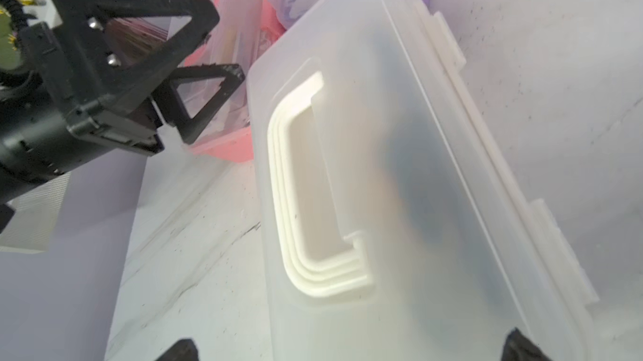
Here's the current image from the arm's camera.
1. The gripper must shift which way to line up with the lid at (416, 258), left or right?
Right
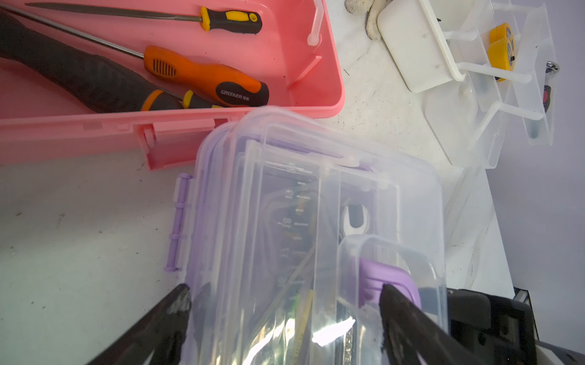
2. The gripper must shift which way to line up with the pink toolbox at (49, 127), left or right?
Left
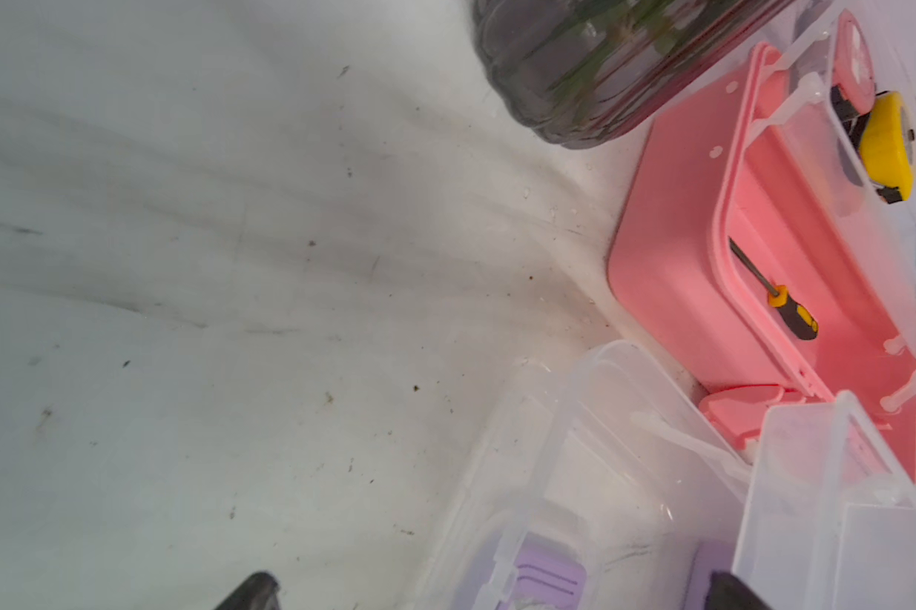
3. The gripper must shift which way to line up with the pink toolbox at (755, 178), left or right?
Right
